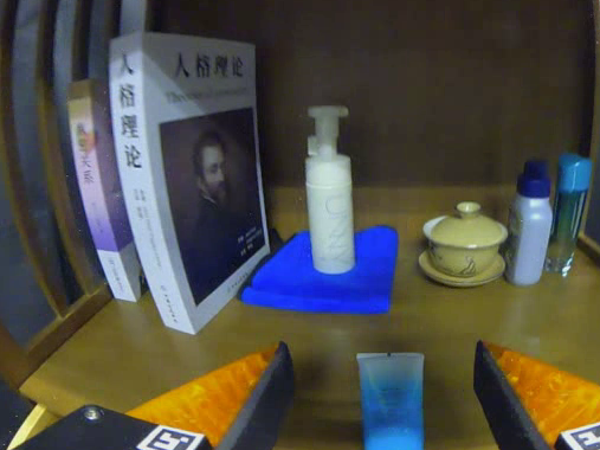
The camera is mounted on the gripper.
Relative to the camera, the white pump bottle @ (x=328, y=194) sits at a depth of 36.0 centimeters.
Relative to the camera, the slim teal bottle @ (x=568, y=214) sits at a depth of 32.2 centimeters.
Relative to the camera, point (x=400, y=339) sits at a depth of 29.5 centimeters.
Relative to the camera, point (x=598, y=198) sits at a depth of 35.3 centimeters.
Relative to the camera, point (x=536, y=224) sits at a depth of 30.5 centimeters.
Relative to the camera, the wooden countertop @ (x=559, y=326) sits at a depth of 26.8 centimeters.
